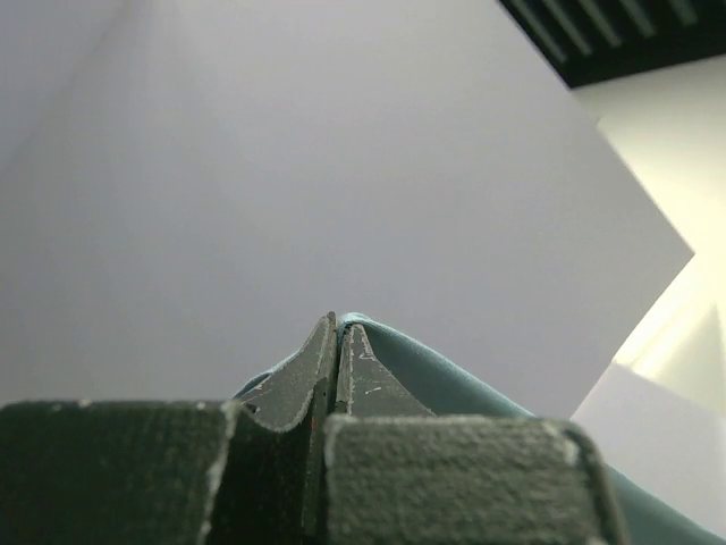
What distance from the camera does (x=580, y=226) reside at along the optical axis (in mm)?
937

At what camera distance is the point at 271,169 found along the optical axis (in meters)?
0.744

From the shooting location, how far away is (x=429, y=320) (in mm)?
888

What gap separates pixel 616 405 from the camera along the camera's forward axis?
105.2cm

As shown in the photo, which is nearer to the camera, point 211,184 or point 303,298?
point 211,184

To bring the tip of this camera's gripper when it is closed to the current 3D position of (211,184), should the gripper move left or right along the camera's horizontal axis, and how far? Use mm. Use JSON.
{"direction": "left", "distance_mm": 239}

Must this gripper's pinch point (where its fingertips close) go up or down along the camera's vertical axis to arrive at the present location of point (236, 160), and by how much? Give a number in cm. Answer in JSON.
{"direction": "up", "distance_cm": 20.6}

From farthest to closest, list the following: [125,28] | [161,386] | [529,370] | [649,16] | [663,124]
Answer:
[649,16]
[663,124]
[529,370]
[161,386]
[125,28]

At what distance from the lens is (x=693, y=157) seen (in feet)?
4.527

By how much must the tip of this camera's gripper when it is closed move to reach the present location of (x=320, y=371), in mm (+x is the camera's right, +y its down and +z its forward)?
(-3, 4, -52)

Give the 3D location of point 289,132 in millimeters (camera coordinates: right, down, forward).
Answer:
(-119, -238, 739)

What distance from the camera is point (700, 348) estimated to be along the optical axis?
1037 mm

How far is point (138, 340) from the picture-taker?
746 millimetres

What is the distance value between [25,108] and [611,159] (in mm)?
1049

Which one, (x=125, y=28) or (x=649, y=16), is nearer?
(x=125, y=28)

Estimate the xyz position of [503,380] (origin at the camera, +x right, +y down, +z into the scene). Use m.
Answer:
(0.310, 0.231, 0.970)

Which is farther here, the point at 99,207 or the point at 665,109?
the point at 665,109

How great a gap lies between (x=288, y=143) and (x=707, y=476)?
105.7 cm

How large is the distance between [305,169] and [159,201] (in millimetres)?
243

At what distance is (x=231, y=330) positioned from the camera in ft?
2.583

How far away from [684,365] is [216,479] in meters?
1.278

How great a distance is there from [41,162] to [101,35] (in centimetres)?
20.6

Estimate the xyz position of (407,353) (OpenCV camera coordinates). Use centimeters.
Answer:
(1.6, 2.8, 15.8)

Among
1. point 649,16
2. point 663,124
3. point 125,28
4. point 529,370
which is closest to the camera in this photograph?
point 125,28

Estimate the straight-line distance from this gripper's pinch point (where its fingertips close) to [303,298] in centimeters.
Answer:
66.9

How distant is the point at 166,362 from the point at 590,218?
887 mm

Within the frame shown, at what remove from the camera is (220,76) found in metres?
0.692
